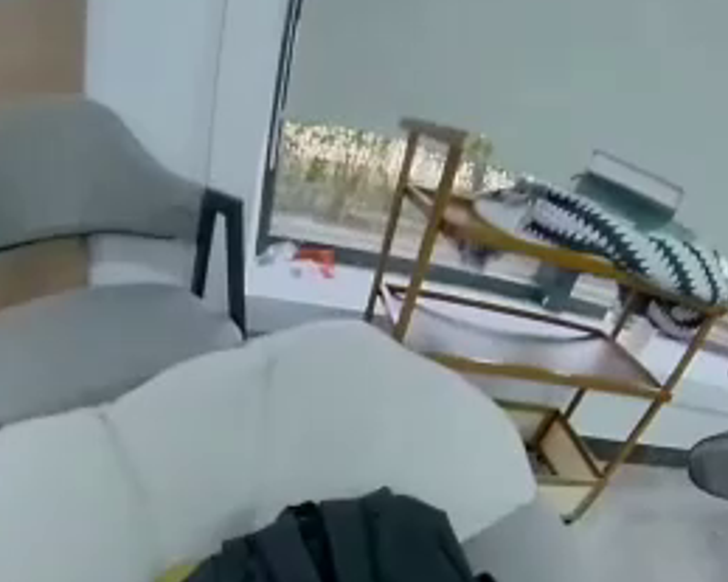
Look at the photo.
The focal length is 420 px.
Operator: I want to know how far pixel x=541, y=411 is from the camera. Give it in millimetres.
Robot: Approx. 1185 millimetres
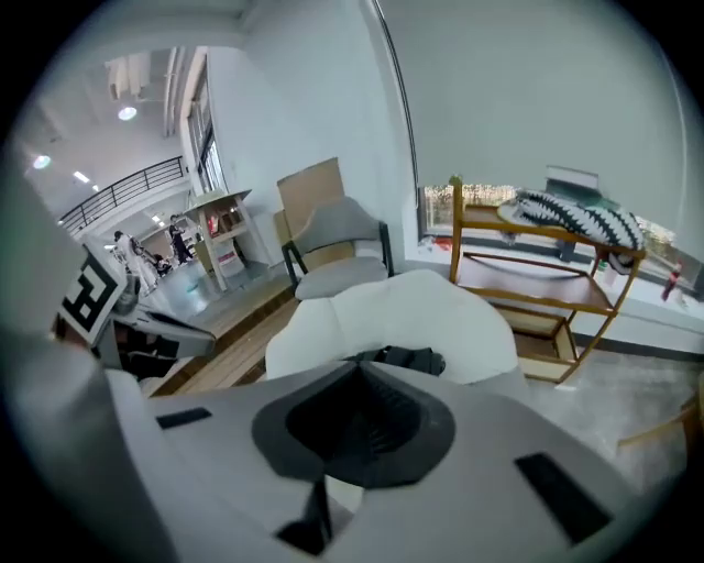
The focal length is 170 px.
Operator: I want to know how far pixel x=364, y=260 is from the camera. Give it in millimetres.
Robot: Approx. 893 millimetres
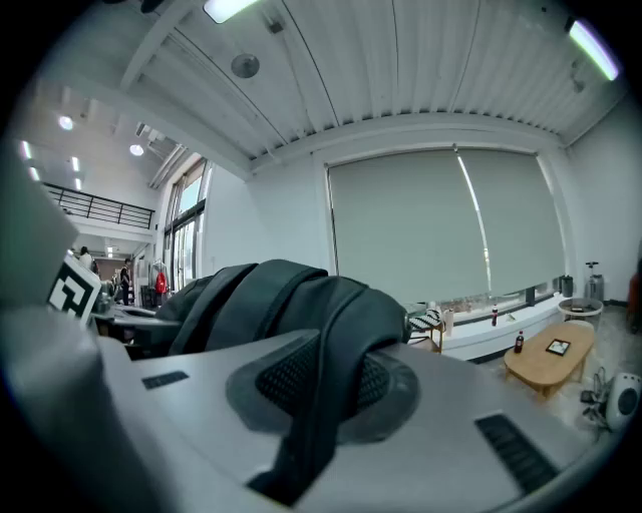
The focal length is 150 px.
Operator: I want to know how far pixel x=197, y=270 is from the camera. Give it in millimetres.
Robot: Approx. 2813 millimetres
